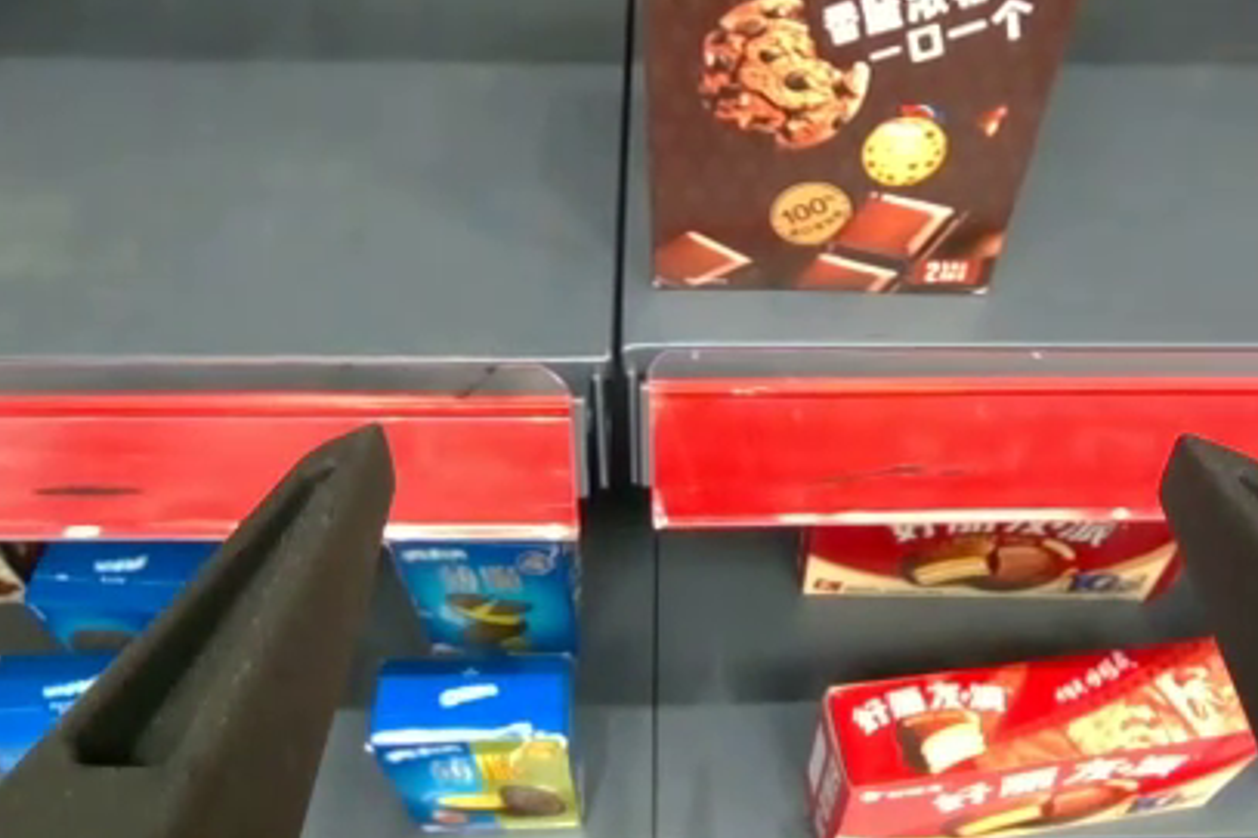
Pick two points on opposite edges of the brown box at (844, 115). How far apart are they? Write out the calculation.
Actual span: about 9.0 cm
Edge pixels: (650, 115), (1043, 115)
Apparent span = 1043 - 650 = 393 px
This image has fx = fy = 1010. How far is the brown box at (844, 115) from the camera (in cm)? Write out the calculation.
Distance from the camera = focal length * actual span / apparent span = 1010 * 9.0 / 393 = 23.1 cm
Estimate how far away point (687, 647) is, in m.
0.639
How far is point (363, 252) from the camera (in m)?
0.285
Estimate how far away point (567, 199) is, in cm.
30.0
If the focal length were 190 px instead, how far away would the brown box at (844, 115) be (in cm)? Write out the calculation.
Distance from the camera = focal length * actual span / apparent span = 190 * 9.0 / 393 = 4.4 cm
